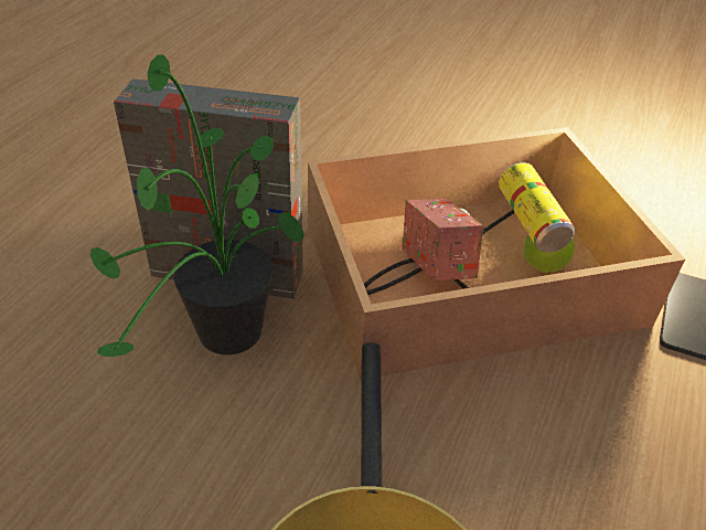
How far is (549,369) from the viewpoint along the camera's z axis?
0.896 m

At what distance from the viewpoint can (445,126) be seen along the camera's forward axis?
4.265ft

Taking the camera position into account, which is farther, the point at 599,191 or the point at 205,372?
the point at 599,191

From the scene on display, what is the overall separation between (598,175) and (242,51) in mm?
821

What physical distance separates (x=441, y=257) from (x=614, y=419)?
0.279 metres

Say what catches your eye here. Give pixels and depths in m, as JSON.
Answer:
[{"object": "phone", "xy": [694, 318], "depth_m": 0.958}, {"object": "box", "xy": [442, 239], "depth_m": 0.909}, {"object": "can", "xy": [536, 208], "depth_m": 0.945}]

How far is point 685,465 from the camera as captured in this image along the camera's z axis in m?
0.804

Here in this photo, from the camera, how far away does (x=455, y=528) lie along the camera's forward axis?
69.4 centimetres

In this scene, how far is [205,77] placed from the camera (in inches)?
55.34

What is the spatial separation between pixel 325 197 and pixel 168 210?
8.09 inches

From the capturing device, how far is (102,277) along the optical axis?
3.225ft

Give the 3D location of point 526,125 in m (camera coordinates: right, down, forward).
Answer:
(0.315, -0.254, 1.311)

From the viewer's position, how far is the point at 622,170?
1.216 m

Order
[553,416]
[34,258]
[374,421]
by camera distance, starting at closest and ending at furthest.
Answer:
[374,421] → [553,416] → [34,258]

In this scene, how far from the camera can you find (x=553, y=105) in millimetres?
1366

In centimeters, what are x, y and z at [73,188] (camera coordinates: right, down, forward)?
(-45.3, -12.4, 113.0)

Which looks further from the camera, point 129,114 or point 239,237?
point 239,237

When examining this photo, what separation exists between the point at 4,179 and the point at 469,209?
2.478ft
